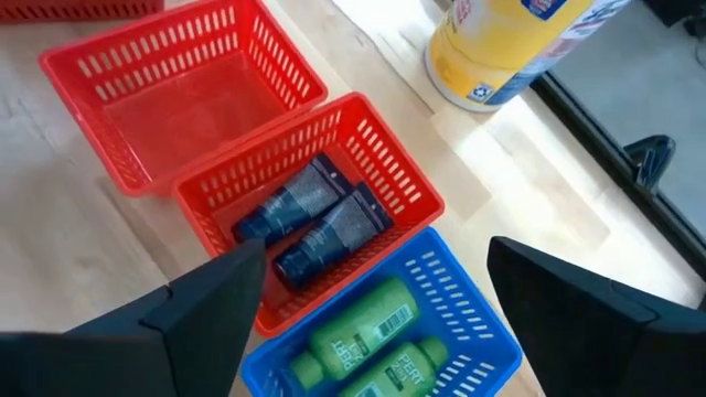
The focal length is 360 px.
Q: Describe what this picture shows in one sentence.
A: Dark gripper fingers reach over a light wooden table holding red plastic baskets, one with two dark blue tubes inside, and a blue basket with two green bottles, with a yellow container nearby.
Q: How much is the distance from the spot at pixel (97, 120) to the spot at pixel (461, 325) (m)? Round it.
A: 0.30 meters
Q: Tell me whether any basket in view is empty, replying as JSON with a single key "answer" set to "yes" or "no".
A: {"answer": "yes"}
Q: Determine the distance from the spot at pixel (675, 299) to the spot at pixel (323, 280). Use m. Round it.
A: 0.37 meters
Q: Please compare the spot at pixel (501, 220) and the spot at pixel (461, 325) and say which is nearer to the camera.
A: the spot at pixel (461, 325)
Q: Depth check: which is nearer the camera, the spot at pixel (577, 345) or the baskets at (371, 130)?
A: the spot at pixel (577, 345)
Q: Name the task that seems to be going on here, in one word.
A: Sorting
